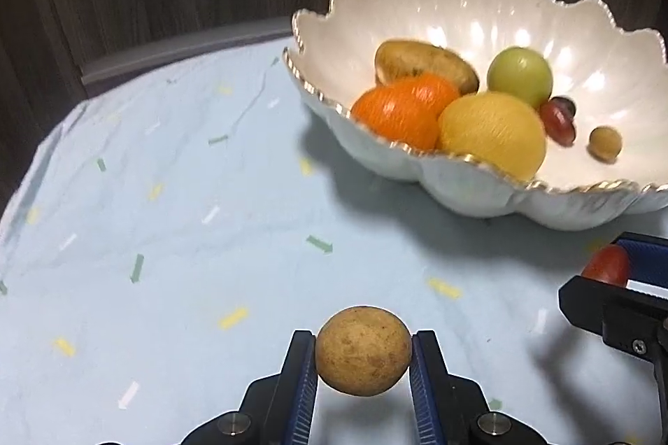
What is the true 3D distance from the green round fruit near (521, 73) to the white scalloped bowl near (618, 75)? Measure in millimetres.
102 mm

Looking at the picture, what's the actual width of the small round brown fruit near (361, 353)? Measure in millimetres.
26 mm

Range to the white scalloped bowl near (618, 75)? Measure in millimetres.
281 mm

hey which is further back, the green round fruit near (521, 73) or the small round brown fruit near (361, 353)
the green round fruit

